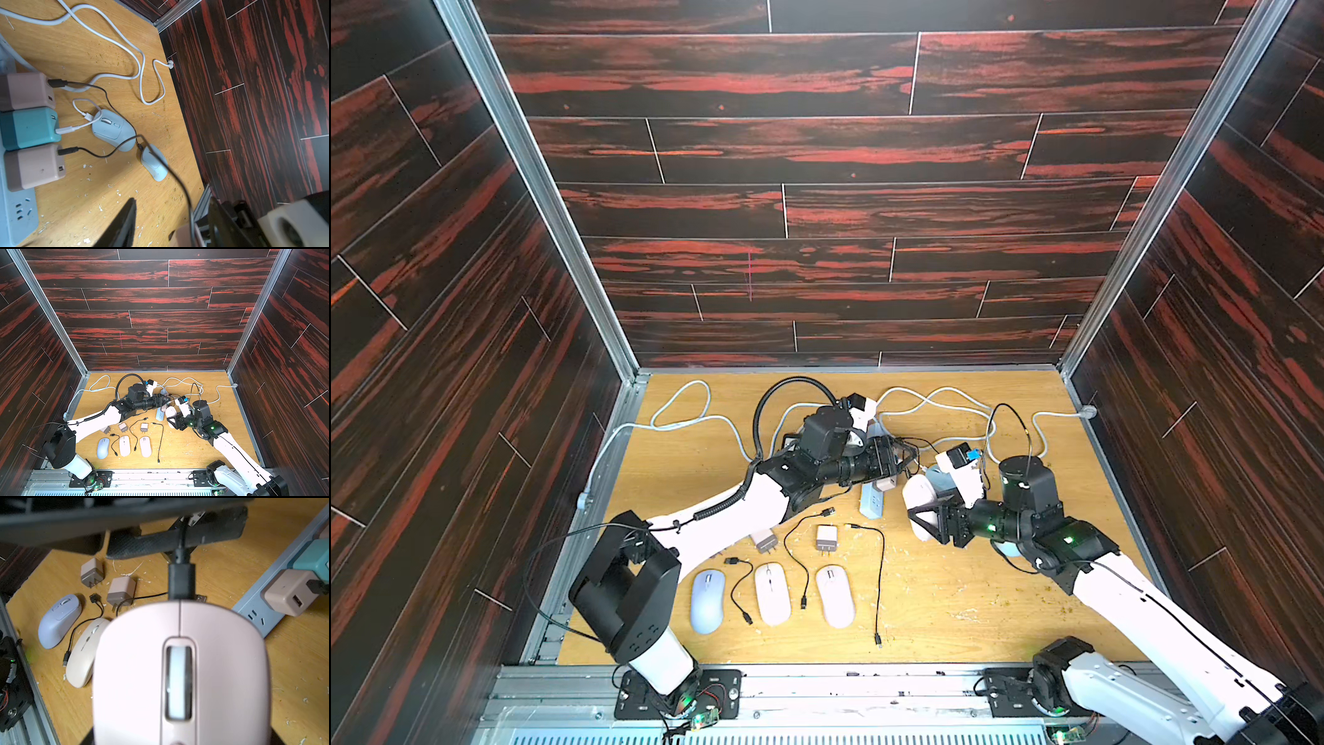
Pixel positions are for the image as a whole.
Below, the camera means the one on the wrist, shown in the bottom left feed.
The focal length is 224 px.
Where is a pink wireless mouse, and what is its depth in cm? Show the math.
Location: (180, 693)
Endpoints: (93, 700), (270, 699)
Apparent size = sqrt((270 - 93)^2 + (700 - 699)^2) = 177 px
True size: about 5.4 cm
Distance = focal length * true size / apparent size = 224 * 5.4 / 177 = 6.8 cm
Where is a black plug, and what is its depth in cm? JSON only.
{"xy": [180, 579], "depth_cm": 8.0}
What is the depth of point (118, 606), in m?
0.395
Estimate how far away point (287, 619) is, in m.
0.272
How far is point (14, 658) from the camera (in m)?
0.466
